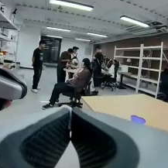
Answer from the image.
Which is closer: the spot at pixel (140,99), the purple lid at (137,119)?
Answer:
The purple lid at (137,119)
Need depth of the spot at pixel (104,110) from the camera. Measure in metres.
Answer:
1.166 metres
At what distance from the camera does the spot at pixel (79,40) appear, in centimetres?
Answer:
576.9 centimetres
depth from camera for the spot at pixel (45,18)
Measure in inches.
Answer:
175.6 inches
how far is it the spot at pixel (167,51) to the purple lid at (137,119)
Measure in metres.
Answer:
4.743 metres
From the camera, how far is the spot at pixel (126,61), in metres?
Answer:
5.945 metres
